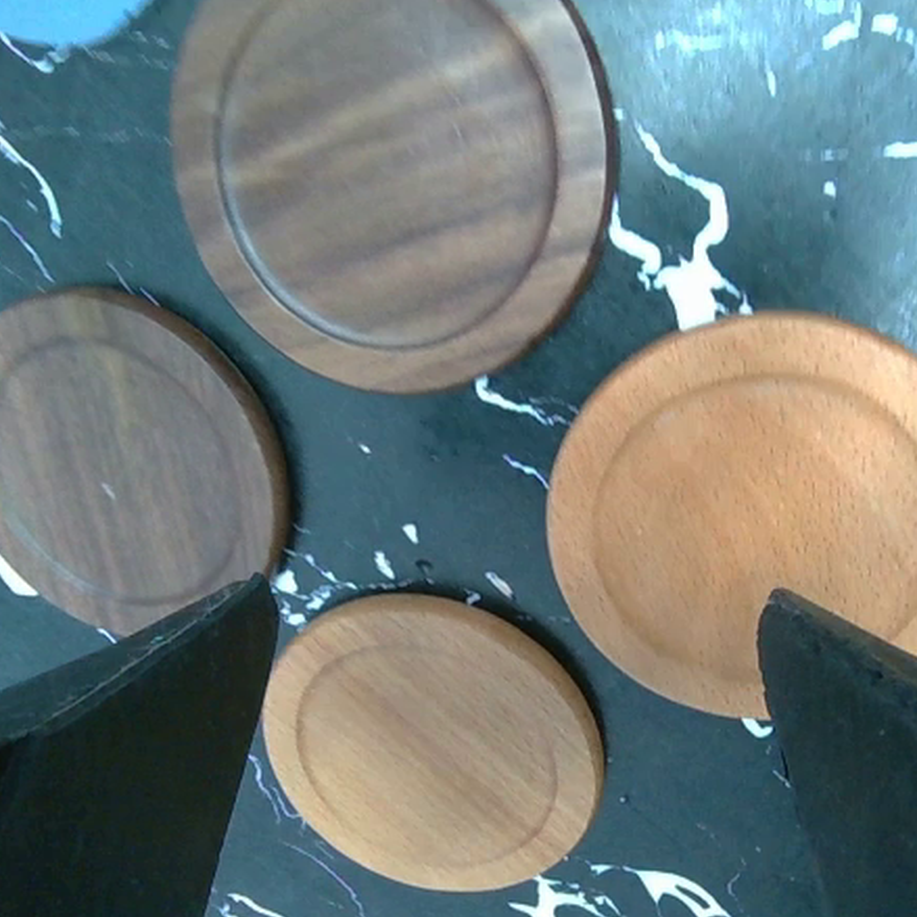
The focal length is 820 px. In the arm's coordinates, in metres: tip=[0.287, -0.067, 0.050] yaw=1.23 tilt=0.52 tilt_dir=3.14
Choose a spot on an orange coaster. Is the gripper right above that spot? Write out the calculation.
Orange coaster: pixel (761, 454)
Going straight down, the gripper lands at: (541, 534)
Error right in the picture ~ 0.045 m
Error up in the picture ~ 0.021 m
Picture right, in the arm's axes = (cos(yaw), sin(yaw)) = (cos(1.23), sin(1.23)) = (0.334, 0.942)
Picture up, in the arm's axes = (-sin(yaw), cos(yaw)) = (-0.942, 0.334)
Move = error right * picture right + error up * picture up = 0.045 * (0.334, 0.942) + 0.021 * (-0.942, 0.334) = (-0.005, 0.049) m
Target = tip + move = (0.287, -0.067) + (-0.005, 0.049) = (0.282, -0.018) m
Length of the move = sqrt((-0.005)**2 + 0.049**2) = 0.049 m
Lined up (within 0.02 m)? 0.049 >= 0.02, so no
